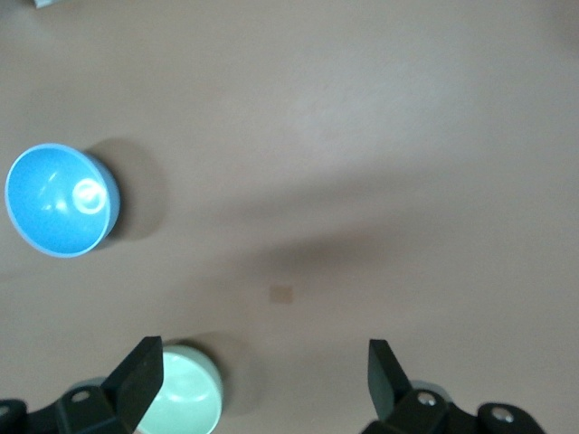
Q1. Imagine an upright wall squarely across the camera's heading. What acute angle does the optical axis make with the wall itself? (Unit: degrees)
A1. 14°.

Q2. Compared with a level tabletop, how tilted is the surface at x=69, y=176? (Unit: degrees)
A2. 23°.

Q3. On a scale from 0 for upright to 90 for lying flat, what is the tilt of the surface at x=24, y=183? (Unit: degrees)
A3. 34°.

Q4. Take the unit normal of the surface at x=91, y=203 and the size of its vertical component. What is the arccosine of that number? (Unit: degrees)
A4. 5°.

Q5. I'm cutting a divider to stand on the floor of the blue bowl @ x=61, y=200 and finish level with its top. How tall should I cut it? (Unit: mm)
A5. 47 millimeters.

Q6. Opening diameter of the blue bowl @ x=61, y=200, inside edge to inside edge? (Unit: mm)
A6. 125 millimeters.

